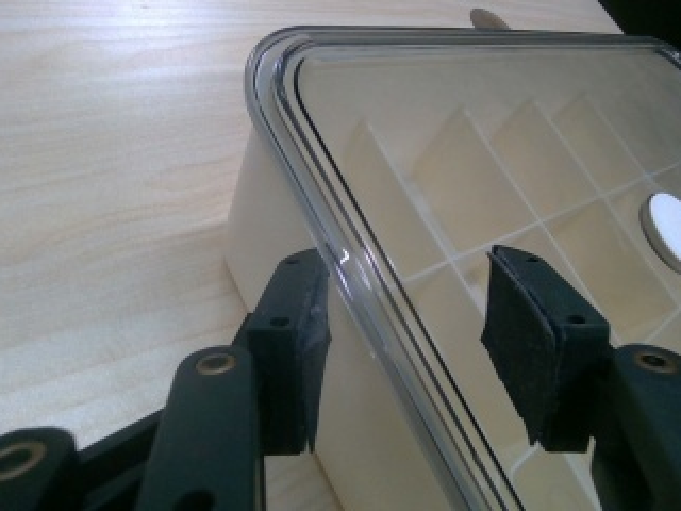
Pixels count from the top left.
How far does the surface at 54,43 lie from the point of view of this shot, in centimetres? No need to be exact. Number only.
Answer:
19
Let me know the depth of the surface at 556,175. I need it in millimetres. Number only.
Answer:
231
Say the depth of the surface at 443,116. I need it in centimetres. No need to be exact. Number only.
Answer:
20
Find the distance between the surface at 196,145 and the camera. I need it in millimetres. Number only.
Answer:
196
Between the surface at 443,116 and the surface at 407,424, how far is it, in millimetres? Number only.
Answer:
147
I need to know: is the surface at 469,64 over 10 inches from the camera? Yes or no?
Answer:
No
